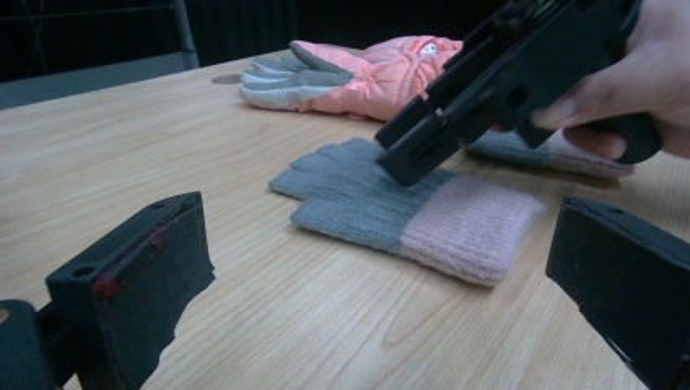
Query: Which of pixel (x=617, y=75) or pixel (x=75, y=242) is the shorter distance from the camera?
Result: Pixel (x=617, y=75).
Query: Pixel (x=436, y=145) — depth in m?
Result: 0.182 m.
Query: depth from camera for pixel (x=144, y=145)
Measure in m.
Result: 0.302 m.
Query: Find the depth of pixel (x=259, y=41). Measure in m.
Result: 1.802 m.
